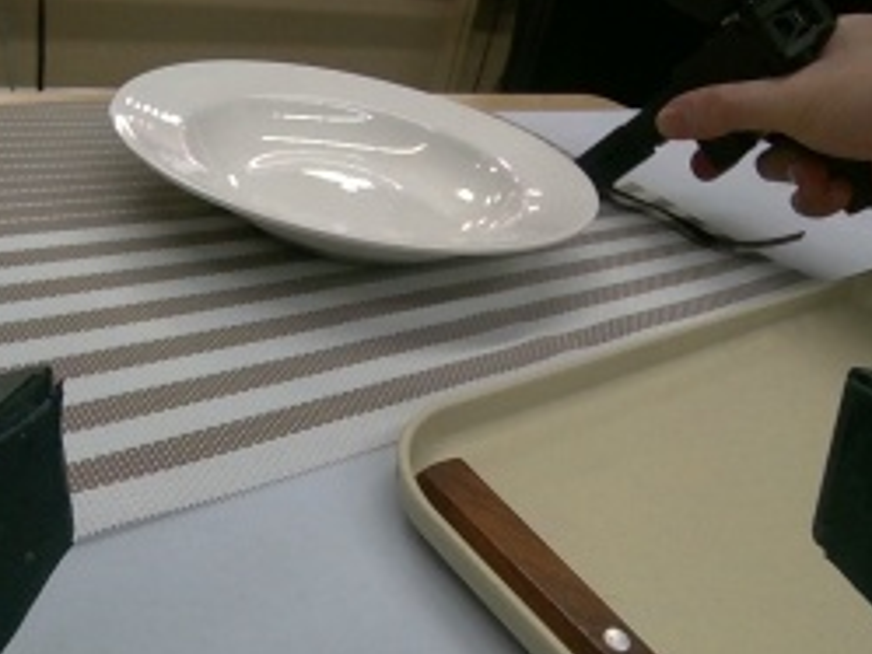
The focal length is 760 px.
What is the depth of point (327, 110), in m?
0.400
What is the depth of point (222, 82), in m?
0.374
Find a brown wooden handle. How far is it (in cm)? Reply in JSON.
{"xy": [576, 613], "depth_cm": 16.8}
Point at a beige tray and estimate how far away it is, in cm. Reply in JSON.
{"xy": [653, 449], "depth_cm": 24.4}
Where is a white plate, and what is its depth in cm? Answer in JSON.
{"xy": [358, 162], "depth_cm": 39.1}
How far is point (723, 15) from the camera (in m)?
0.369
